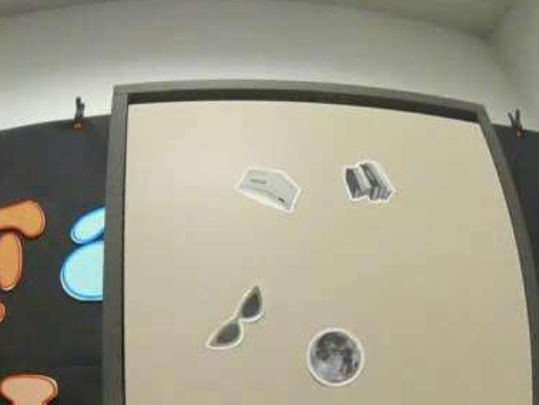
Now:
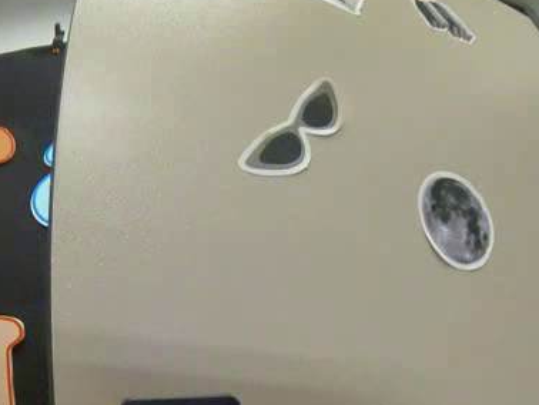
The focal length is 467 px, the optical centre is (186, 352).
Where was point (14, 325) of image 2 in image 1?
[49, 384]
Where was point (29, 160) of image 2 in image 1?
[58, 235]
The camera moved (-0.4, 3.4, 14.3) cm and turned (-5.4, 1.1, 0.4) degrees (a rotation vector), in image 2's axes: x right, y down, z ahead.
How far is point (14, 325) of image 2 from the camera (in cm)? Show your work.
Same point in image 1: (49, 384)
Lens distortion: too large to triangulate
Estimated depth ≈ 68.9 cm
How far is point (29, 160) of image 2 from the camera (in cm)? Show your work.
Same point in image 1: (58, 235)
Lens distortion: too large to triangulate
Estimated depth ≈ 72.6 cm
